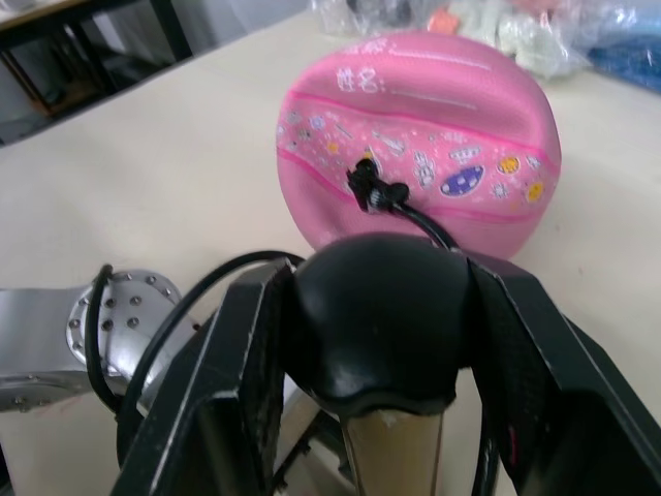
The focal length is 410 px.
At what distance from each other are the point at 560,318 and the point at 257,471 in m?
0.055

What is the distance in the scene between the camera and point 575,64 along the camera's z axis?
46.0 centimetres

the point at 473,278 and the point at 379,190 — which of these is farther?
the point at 379,190

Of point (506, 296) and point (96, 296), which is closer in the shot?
point (506, 296)

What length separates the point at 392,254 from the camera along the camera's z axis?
0.278ft

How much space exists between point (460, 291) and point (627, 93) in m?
0.492

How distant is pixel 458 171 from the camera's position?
226mm

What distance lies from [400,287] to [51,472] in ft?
1.013

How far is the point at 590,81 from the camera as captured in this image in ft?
1.512

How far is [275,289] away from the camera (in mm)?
82

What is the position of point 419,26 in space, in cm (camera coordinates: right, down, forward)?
(13.2, -33.2, 60.3)

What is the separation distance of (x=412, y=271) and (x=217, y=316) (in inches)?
1.51

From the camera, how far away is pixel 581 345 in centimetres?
6.2

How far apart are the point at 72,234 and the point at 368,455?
0.471 metres

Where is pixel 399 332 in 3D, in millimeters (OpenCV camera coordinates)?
(12, 16, 73)

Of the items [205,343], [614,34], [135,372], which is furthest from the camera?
[614,34]

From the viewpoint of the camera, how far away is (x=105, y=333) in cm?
21.0

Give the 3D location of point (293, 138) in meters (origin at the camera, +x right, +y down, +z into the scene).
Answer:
(-0.026, -0.072, 0.272)

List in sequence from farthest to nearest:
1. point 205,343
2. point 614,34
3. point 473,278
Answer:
point 614,34, point 473,278, point 205,343

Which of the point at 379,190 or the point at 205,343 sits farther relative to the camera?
the point at 379,190

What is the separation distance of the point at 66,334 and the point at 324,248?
0.641 feet

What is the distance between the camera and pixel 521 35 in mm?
468

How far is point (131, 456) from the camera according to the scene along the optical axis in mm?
51
